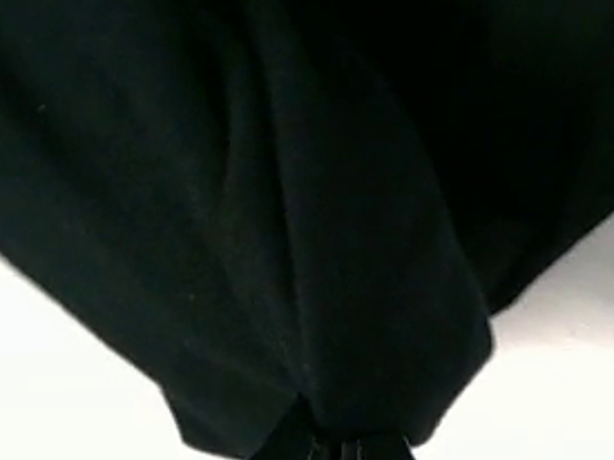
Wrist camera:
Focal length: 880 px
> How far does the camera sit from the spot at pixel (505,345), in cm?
~30.0 cm
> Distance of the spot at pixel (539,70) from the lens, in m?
~0.248 m
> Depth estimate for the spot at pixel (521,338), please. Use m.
~0.295 m
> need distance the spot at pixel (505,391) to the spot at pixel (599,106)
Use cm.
~11.4 cm
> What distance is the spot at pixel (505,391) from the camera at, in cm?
~30.7 cm
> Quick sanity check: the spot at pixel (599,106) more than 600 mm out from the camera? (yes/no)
no
